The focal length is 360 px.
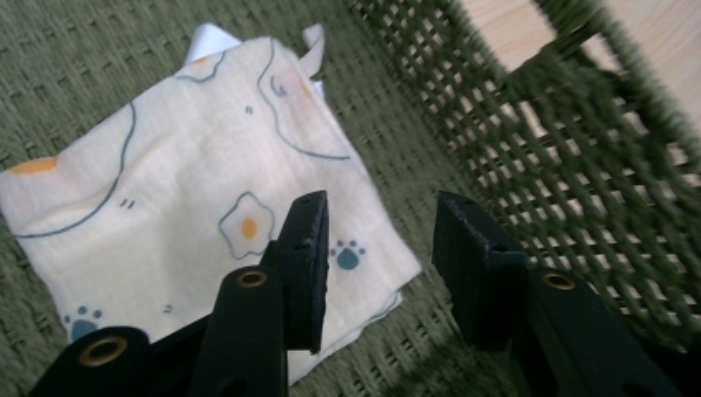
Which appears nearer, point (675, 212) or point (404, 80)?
point (675, 212)

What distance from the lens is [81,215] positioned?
149 millimetres

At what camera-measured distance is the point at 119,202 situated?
154 mm

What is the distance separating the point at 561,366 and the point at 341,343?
13.3 cm

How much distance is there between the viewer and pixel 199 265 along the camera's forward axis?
158mm

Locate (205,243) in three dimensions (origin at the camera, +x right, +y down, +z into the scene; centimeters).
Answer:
(-6.4, 2.1, 15.9)

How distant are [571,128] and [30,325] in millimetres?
238

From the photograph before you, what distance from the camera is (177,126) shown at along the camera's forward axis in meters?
0.162

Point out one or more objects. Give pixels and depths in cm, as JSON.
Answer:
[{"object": "printed cream cloth", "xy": [181, 205], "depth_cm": 16.0}]

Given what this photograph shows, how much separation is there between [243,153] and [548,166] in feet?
0.464

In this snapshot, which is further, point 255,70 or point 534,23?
point 534,23

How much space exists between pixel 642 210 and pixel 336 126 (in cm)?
13.6

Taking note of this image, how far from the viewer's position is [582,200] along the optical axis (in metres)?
0.157

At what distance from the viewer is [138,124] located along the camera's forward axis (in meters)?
0.155

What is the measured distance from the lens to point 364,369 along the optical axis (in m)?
0.182

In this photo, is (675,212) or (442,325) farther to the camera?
(442,325)

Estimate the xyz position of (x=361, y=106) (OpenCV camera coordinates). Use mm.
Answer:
(7, -54, 211)

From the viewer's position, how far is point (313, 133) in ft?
0.598
